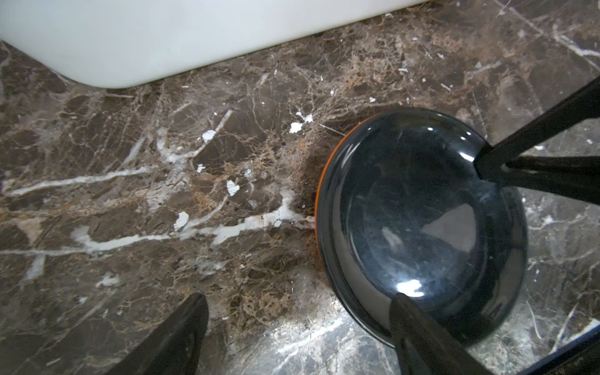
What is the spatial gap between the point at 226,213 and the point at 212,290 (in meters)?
0.048

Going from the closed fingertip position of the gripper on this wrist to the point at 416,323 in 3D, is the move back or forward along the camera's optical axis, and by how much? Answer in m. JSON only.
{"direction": "back", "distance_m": 0.018}

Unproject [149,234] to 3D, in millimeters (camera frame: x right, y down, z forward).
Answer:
(-98, 29, 139)

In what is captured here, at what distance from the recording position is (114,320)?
0.131 meters

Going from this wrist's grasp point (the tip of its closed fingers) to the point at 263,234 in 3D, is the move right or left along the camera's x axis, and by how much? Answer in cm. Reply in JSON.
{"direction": "left", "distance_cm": 2.3}

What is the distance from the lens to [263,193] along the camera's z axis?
0.497 ft

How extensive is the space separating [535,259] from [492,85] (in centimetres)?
14.3

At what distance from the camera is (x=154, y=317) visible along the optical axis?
133 millimetres

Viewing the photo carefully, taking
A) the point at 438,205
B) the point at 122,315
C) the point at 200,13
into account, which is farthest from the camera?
the point at 438,205

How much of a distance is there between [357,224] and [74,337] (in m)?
0.188

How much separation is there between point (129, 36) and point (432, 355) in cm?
17.9

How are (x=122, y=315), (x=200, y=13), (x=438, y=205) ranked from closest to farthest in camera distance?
(x=200, y=13) < (x=122, y=315) < (x=438, y=205)

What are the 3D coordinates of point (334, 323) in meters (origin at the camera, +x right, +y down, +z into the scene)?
(0.026, 0.089, 0.147)

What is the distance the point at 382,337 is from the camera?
0.132 meters

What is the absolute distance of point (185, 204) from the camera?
0.473 feet

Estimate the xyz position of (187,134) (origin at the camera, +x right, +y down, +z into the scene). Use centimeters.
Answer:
(-7.8, -3.5, 15.0)

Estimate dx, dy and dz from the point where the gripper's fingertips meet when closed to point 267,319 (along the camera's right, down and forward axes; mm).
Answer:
(-19, 32, 47)

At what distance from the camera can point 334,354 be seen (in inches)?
5.67

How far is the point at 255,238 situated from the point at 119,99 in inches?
5.20

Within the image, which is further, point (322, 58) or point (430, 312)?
point (322, 58)

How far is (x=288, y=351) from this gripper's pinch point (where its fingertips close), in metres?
0.070

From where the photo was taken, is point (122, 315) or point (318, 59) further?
point (318, 59)

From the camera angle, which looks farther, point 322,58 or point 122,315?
point 322,58

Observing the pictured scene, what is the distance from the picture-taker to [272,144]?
157 millimetres

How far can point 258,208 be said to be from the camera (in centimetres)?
15.0

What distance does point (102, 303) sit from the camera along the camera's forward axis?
0.429 feet

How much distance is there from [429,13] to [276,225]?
8.71 inches
